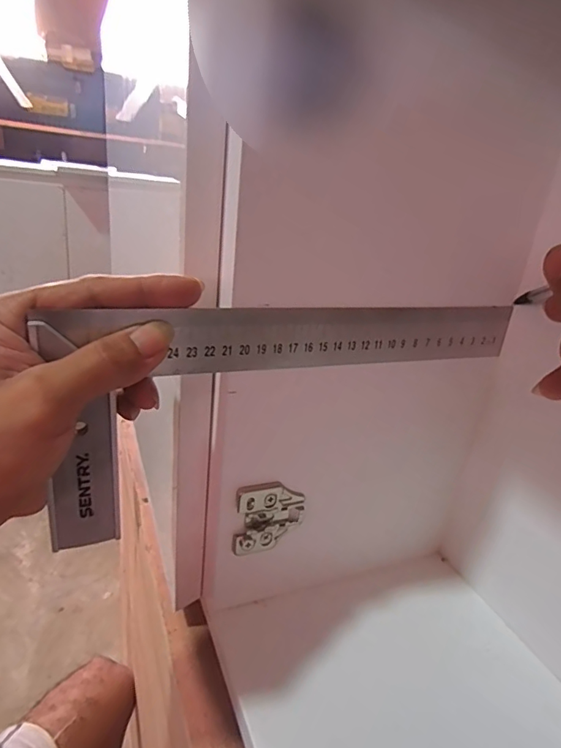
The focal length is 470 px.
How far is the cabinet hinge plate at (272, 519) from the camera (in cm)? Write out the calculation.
Endpoints: (267, 483), (267, 551)
Physical size ~ 4.6 cm
Size in the image = 551 - 483 = 68 px
Distance = focal length * physical size / size in the image = 470 * 4.6 / 68 = 31.8 cm
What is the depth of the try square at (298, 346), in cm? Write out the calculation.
Endpoints: (26, 328), (509, 325)
Physical size ~ 28.8 cm
Size in the image = sqrt((509 - 26)**2 + (328 - 325)**2) = 483 px
Distance = focal length * physical size / size in the image = 470 * 28.8 / 483 = 28.0 cm
